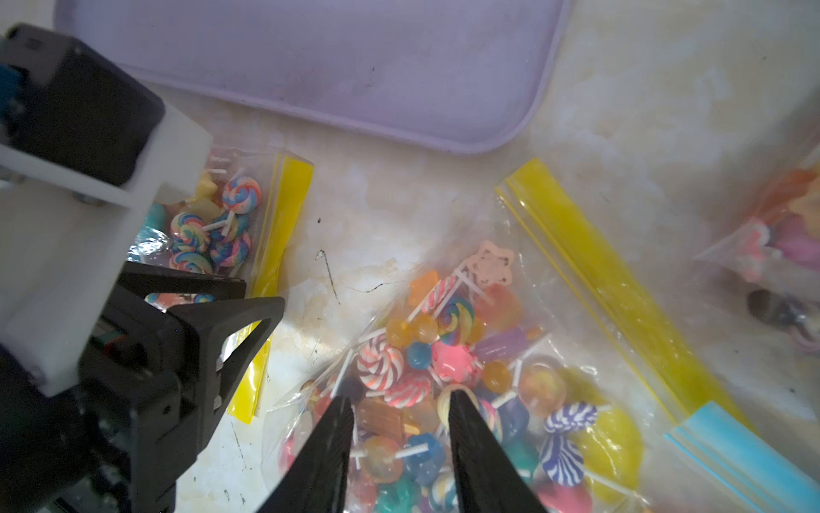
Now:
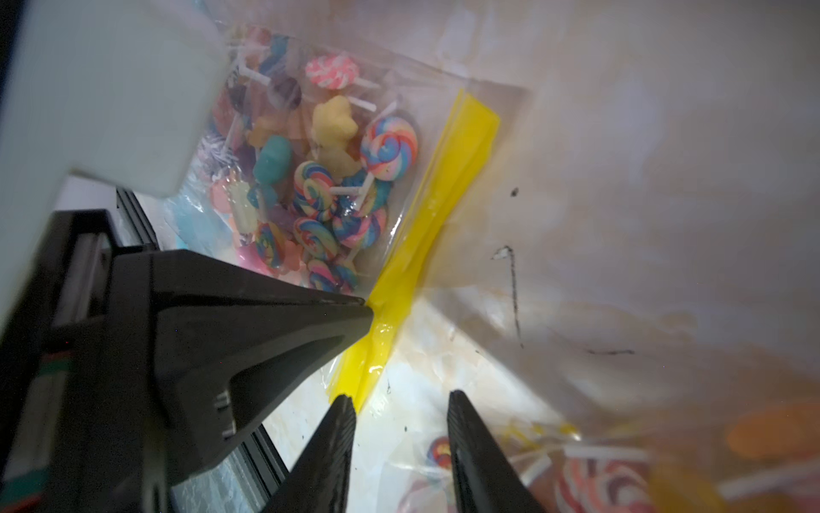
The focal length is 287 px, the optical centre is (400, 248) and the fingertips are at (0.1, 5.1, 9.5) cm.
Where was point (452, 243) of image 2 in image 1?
[293, 257]
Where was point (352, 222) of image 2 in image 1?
[225, 248]
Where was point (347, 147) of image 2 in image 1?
[212, 199]
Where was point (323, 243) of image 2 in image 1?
[200, 266]
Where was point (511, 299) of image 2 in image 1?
[328, 279]
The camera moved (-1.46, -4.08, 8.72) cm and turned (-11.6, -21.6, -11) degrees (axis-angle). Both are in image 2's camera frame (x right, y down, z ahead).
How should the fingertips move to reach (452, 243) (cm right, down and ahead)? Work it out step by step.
Match in image 1: (293, 257)
Lens distortion: small
Without the rotation = (293, 257) rotated by (11.6, 21.6, 11) degrees = (410, 190)
Disparity in y = 190 - 243 = -53 px
Pixels from centre = 190 - 248 = -58 px
Depth = (focal length × move down - pixels from centre × move ahead) / disparity = (287 × (-4.08) - (-58) × 8.72) / (-53) = (-1170.96 - (-505.76)) / (-53) = -665.2 / (-53) = 12.6 cm
Right of the camera = (x - centre x) × depth / focal length = (452 - 400) × 12.6 / 287 = 2.3 cm
Down from the camera = (y - centre y) × depth / focal length = (243 - 248) × 12.6 / 287 = -0.2 cm
From the fingertips = (right, down, depth) - fingertips = (2.3, -0.2, 12.6) - (0.1, 5.1, 9.5) = (2.2, -5.3, 3.1) cm
If I closed now, would that point be between the fingertips? no
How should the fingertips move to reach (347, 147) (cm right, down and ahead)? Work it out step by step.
Match in image 1: (212, 199)
Lens distortion: small, but non-square pixels can throw off triangulation
Depth ≈ 13.8 cm
Right of the camera ≈ -2.5 cm
Down from the camera ≈ -4.5 cm
From the fingertips = (right, down, depth) - fingertips = (-2.5, -4.5, 13.8) - (0.1, 5.1, 9.5) = (-2.6, -9.6, 4.3) cm
If I closed now, would that point be between the fingertips? no
